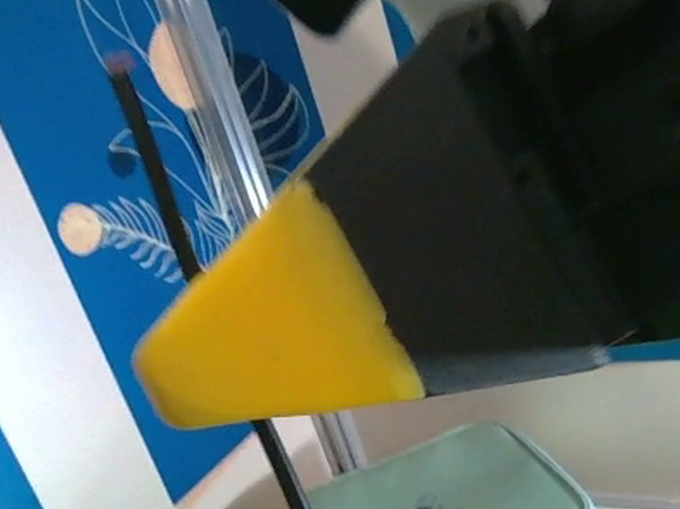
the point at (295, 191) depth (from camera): 9.4 centimetres
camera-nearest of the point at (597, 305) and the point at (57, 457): the point at (597, 305)
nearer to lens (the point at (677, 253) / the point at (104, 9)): the point at (677, 253)
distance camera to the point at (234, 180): 84.1 centimetres
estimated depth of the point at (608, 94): 11.2 centimetres
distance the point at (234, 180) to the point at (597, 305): 75.5 centimetres
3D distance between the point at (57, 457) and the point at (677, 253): 62.2 centimetres
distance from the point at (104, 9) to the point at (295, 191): 73.0 centimetres
